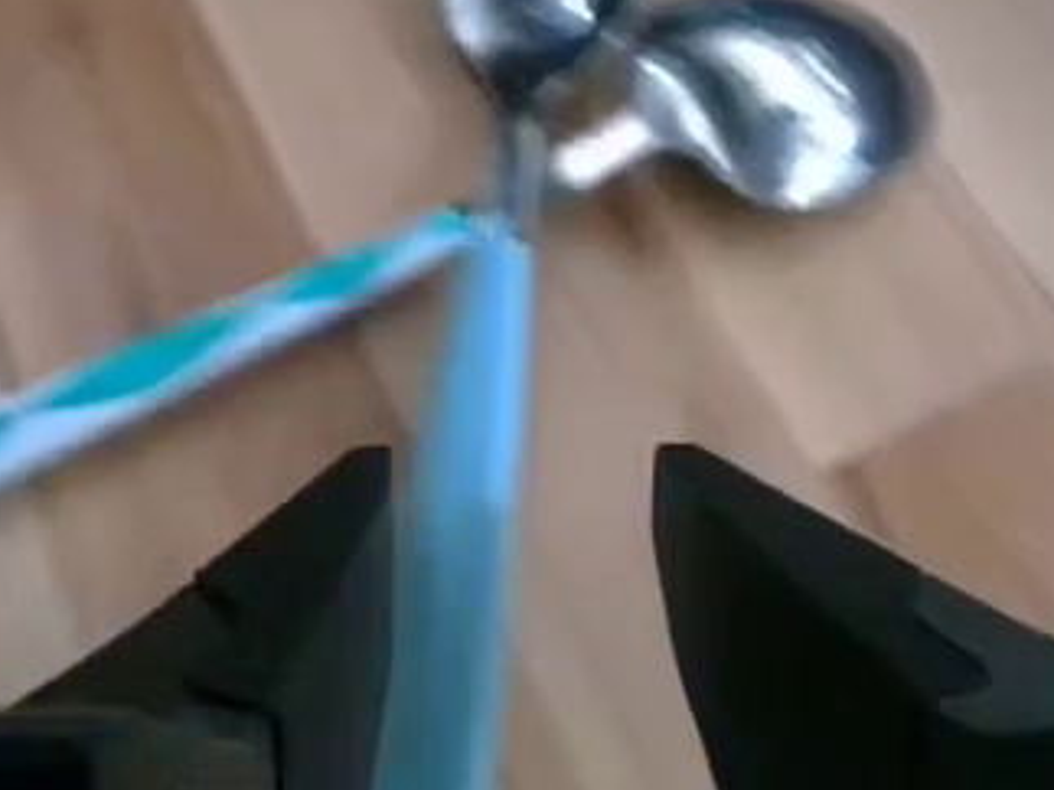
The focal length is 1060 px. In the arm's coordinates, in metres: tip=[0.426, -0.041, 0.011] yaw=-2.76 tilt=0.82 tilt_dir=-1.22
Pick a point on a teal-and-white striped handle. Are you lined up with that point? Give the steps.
Teal-and-white striped handle: at (31, 419)
Where the gripper would land if lowered straight down: (522, 530)
Gap right in the image ≈ -0.057 m
Gap up in the image ≈ 0.010 m
Image right, in the arm's axes = (cos(yaw), sin(yaw)) = (cos(-2.76), sin(-2.76)) = (-0.928, -0.372)
Image up, in the arm's axes = (-sin(yaw), cos(yaw)) = (0.372, -0.928)
Move = gap right × image right + gap up × image up = -0.057 × (-0.928, -0.372) + 0.010 × (0.372, -0.928) = (0.057, 0.012) m
Target = tip + move = (0.426, -0.041) + (0.057, 0.012) = (0.483, -0.029) m
Distance to move = √(0.057² + 0.012²) = 0.058 m
Lined up (within 0.02 m)? 0.058 ≥ 0.02, so no
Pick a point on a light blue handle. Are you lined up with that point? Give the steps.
Light blue handle: at (468, 471)
Where the gripper would land if lowered straight down: (522, 530)
Gap right in the image ≈ -0.006 m
Gap up in the image ≈ 0.006 m
Image right, in the arm's axes = (cos(yaw), sin(yaw)) = (cos(-2.76), sin(-2.76)) = (-0.928, -0.372)
Image up, in the arm's axes = (-sin(yaw), cos(yaw)) = (0.372, -0.928)
Move = gap right × image right + gap up × image up = -0.006 × (-0.928, -0.372) + 0.006 × (0.372, -0.928) = (0.008, -0.003) m
Target = tip + move = (0.426, -0.041) + (0.008, -0.003) = (0.434, -0.044) m
Distance to move = √(0.008² + (-0.003)²) = 0.009 m
Lined up (within 0.02 m)? 0.009 < 0.02, so yes
